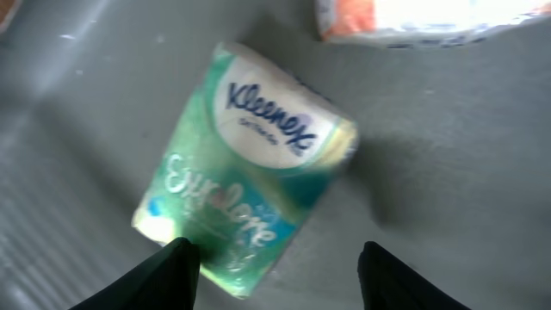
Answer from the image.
Own-frame vertical end effector shift toward the Kleenex tissue pack at [263, 143] ... Up
the Kleenex tissue pack at [263, 143] offset left or right of the fingertips ... 0.3 cm left
